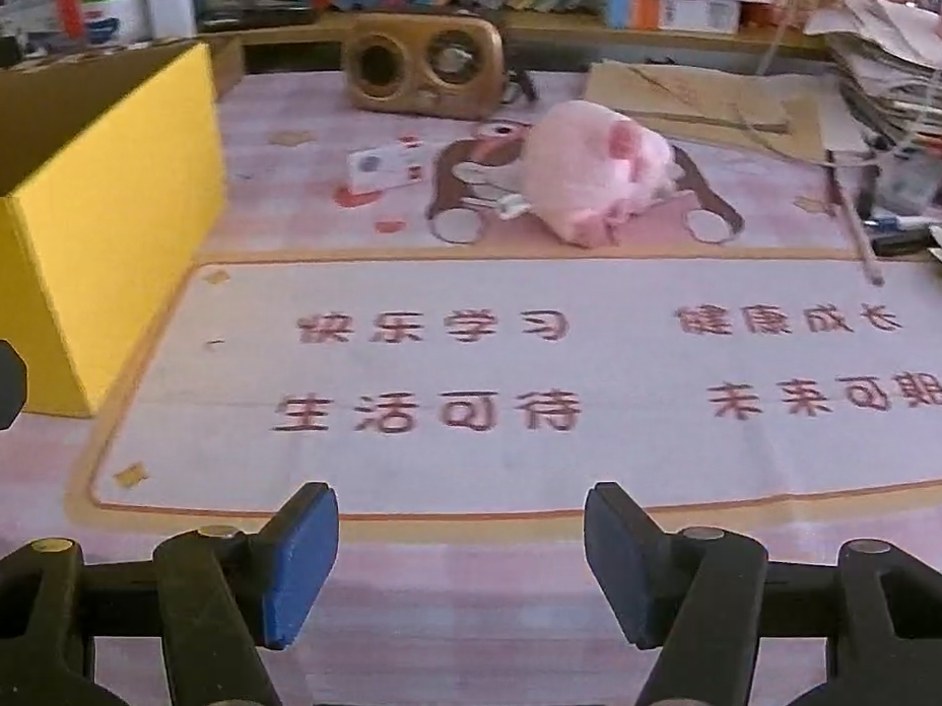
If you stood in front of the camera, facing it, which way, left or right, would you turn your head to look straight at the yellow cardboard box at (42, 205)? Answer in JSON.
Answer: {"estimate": "right"}
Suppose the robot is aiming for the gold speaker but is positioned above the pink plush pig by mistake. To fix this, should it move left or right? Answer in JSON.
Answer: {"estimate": "left"}
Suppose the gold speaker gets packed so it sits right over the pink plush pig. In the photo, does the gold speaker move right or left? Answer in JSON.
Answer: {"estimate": "right"}
